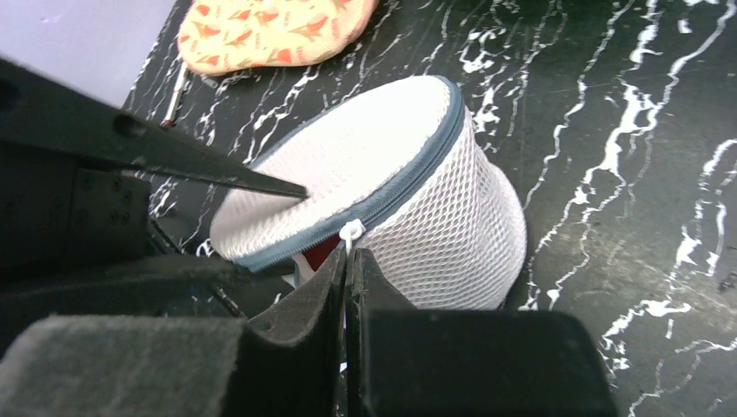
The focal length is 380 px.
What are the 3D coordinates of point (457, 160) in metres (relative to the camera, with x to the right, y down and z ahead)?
(0.039, -0.023, 0.165)

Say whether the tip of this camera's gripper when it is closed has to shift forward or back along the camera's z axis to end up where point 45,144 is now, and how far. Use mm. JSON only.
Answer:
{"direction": "back", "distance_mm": 40}

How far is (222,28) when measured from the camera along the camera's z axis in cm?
50.0

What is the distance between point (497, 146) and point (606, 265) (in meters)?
0.115

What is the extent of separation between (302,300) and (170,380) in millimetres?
60

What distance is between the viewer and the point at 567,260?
0.831 feet

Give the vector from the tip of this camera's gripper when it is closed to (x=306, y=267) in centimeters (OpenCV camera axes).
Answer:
(-1.9, 0.7, 1.4)

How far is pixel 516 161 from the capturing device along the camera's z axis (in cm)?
28.6

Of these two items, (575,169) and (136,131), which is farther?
(575,169)

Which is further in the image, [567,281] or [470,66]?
[470,66]

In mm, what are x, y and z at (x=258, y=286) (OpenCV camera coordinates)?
(-114, 77, 390)

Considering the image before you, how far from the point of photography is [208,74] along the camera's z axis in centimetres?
47.9

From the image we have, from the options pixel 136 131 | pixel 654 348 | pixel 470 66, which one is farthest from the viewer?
pixel 470 66

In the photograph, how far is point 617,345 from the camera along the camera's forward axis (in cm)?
22.9

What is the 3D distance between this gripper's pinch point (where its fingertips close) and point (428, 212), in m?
0.040

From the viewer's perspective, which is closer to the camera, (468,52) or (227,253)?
(227,253)

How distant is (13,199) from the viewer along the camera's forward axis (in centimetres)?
11.7

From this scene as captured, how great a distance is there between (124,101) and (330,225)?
71.8 cm

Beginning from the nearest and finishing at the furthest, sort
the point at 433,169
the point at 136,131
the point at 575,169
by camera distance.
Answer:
the point at 136,131 < the point at 433,169 < the point at 575,169

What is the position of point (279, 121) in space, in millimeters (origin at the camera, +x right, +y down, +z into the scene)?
(-103, -104, 431)

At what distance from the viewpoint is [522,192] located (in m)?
0.279

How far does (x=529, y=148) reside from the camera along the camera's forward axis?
0.283 meters

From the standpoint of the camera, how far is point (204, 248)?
444mm

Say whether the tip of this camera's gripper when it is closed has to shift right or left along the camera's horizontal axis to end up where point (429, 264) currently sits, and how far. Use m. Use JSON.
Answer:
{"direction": "right", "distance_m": 0.036}

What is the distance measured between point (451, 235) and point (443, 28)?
0.254 m

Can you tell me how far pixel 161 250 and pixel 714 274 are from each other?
1.780 feet

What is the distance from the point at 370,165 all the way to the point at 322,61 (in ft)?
0.979
